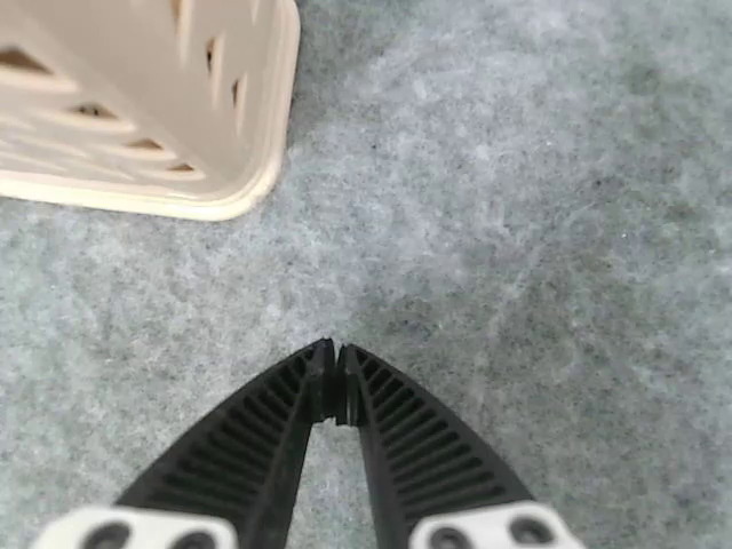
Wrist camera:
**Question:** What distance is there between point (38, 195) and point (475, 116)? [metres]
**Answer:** 0.121 m

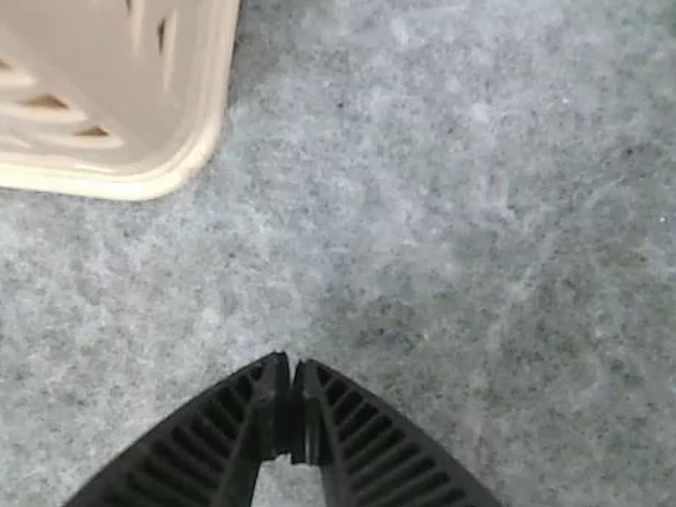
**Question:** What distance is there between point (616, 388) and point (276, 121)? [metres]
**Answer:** 0.089 m

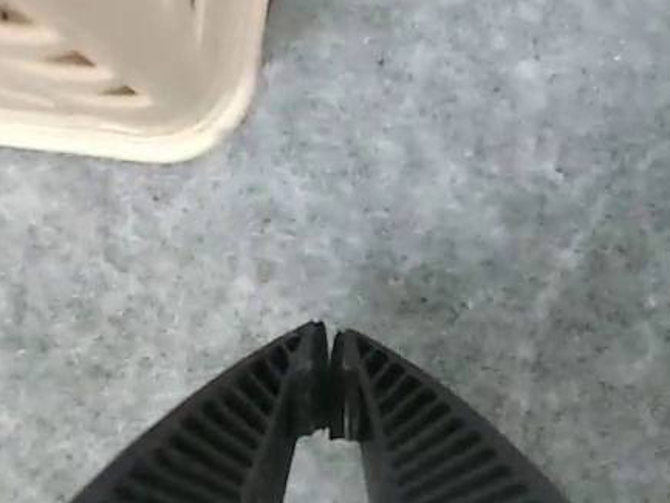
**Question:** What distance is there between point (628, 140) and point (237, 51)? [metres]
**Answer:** 0.080 m

